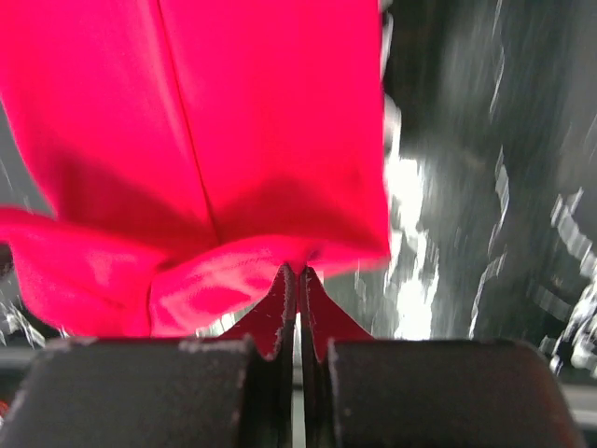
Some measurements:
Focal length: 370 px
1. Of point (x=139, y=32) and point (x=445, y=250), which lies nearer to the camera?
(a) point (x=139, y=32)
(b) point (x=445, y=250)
(a)
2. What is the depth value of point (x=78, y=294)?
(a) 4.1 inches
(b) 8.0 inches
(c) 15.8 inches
(b)
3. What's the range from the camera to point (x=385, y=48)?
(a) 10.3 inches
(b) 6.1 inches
(b)
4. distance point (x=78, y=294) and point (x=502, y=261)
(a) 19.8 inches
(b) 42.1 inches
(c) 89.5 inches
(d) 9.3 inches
(d)
